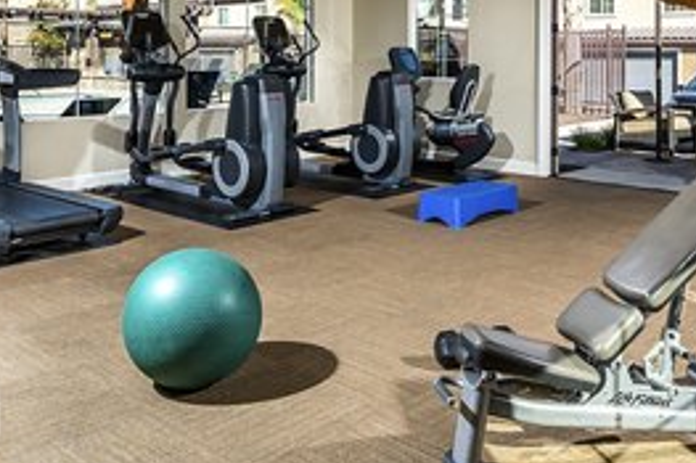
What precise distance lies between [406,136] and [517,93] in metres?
1.60

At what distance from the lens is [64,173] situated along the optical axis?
24.8 ft

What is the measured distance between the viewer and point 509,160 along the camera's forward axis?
852cm

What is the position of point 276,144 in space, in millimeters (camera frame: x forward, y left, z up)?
(6069, 478, 596)

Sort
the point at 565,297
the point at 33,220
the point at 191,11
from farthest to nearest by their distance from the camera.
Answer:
the point at 191,11, the point at 33,220, the point at 565,297

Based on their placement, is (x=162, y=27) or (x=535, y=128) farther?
(x=535, y=128)

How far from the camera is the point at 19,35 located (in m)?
7.23

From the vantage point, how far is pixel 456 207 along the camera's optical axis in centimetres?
589

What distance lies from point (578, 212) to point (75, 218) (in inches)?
136

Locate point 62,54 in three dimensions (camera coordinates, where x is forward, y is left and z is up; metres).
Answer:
(7.54, 2.38, 1.49)

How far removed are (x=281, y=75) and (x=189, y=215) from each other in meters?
1.36

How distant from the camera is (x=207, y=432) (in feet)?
9.24

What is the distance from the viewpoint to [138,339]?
3.00 m

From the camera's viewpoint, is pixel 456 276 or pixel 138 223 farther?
pixel 138 223

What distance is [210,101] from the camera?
8707mm

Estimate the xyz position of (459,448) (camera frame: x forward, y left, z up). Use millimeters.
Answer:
(2454, -304, -586)

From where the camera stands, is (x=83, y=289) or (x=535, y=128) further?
(x=535, y=128)

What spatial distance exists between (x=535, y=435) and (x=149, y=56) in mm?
5071

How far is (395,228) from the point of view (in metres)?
5.87

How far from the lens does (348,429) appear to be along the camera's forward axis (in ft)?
9.24

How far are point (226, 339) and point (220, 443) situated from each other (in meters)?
0.38

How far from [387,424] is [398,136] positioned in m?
4.72

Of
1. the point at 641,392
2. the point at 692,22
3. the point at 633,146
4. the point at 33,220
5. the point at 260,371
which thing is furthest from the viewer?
the point at 692,22
